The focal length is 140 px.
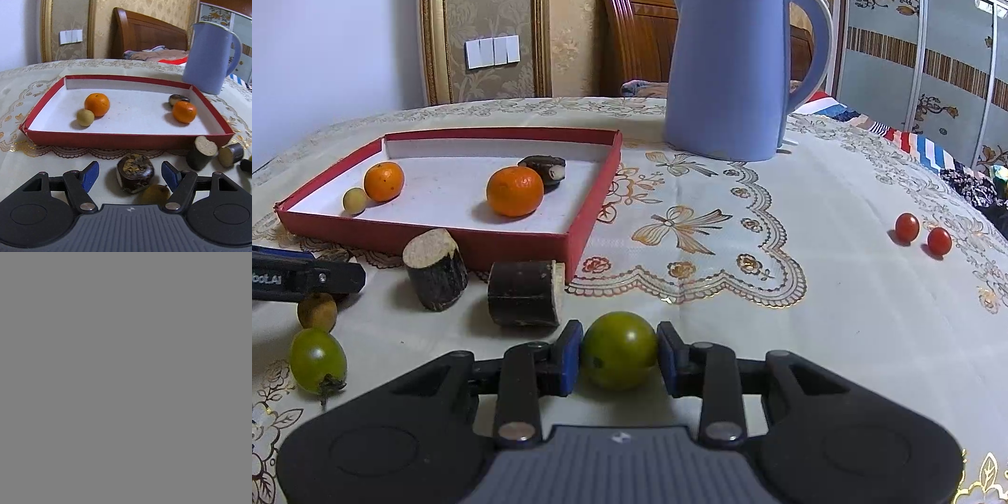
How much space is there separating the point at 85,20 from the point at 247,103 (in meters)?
1.048

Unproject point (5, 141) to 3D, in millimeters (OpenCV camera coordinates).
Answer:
(-198, 24, 176)

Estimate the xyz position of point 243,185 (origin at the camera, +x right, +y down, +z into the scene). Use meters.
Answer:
(0.173, 0.087, 0.148)

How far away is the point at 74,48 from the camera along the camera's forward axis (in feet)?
2.781

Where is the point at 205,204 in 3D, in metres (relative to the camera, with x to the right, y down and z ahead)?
(0.038, 0.038, 0.055)

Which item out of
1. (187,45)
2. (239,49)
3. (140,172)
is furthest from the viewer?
(187,45)

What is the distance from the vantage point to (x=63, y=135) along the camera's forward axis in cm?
16.4

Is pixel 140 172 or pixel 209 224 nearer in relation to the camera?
pixel 209 224

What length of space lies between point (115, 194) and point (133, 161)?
4.2cm

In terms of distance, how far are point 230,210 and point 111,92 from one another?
0.302 metres

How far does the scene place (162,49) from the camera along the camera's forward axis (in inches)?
56.82

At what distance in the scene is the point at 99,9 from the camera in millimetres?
837

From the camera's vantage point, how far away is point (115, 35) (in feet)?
3.526

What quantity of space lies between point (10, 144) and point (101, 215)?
20.6cm

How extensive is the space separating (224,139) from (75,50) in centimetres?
99.7

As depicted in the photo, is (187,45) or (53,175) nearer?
(53,175)

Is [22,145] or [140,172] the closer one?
[140,172]

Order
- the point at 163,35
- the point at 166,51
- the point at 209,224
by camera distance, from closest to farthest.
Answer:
the point at 209,224 < the point at 166,51 < the point at 163,35

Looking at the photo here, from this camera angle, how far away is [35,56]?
727 millimetres

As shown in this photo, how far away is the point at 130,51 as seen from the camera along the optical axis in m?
1.095

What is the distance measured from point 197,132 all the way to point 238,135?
0.112 m

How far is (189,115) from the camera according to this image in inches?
9.22

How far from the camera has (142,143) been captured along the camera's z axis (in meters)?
0.181
